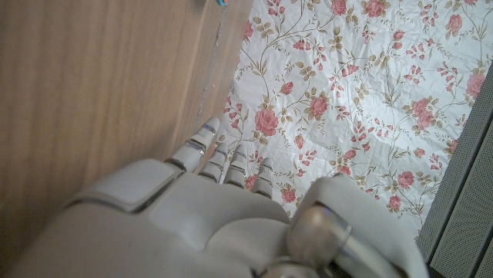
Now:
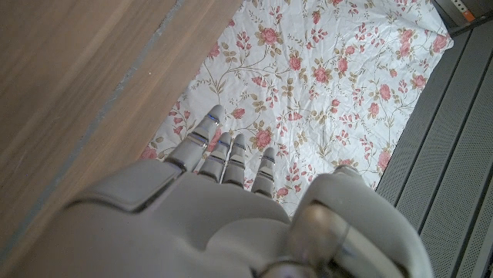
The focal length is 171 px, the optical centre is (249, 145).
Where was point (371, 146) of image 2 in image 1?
[455, 72]
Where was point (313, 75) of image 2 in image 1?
[365, 11]
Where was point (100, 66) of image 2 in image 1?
[190, 101]
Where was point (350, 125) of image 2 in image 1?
[421, 56]
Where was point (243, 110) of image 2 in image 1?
[291, 84]
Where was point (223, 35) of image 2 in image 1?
[253, 8]
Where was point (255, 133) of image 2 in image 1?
[309, 104]
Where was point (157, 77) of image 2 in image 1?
[217, 85]
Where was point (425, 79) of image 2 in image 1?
out of view
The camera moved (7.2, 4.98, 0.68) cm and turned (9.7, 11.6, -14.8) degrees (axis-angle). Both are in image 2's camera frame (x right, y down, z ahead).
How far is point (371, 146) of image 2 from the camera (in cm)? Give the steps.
Same point in image 1: (455, 72)
Lens distortion: small, but non-square pixels can throw off triangulation
Depth by eye ≈ 71.3 cm
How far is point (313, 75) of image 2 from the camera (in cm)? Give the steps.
Same point in image 1: (365, 11)
Lens distortion: small, but non-square pixels can throw off triangulation
Depth by eye ≈ 65.2 cm
